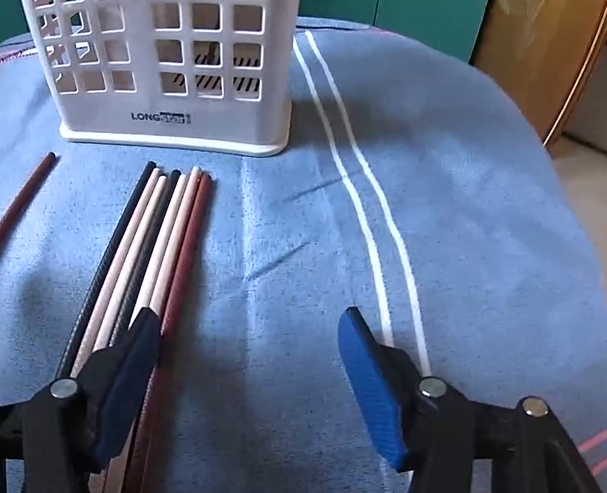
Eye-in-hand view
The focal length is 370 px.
- From where this photo was taken, how far away is pixel <339, 251>? A rough figure will do. Don't use digits.
- one hundred fifty-eight millimetres
- From where this photo was taken, how far away is pixel <279, 14>? A rough figure will do. Don't use digits.
- one hundred twenty-eight millimetres
- From where this photo was taken, how far away is pixel <159, 21>? A rough figure will do. Don't use digits.
- one hundred twenty-eight millimetres
- From where this photo was taken, how far away is pixel <537, 286>? A rough figure will do. Don't use digits.
- one hundred sixty-one millimetres
